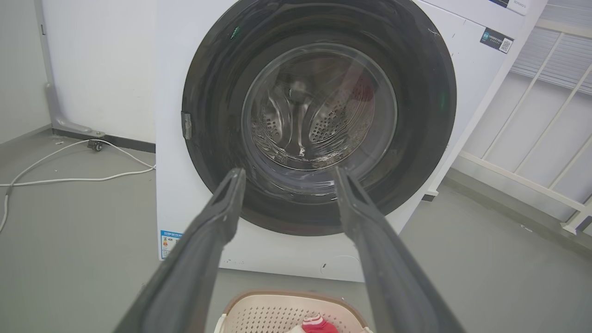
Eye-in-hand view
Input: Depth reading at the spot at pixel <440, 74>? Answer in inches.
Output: About 15 inches.
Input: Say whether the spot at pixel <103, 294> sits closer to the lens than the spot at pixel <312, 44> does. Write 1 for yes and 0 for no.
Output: 0
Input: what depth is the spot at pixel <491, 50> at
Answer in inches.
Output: About 16 inches.
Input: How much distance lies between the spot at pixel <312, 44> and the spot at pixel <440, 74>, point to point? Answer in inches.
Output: About 9 inches.
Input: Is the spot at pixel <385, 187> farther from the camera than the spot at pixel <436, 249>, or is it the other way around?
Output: The spot at pixel <436, 249>.
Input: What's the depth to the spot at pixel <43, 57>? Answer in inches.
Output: About 34 inches.
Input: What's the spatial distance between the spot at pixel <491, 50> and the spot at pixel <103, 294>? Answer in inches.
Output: About 39 inches.
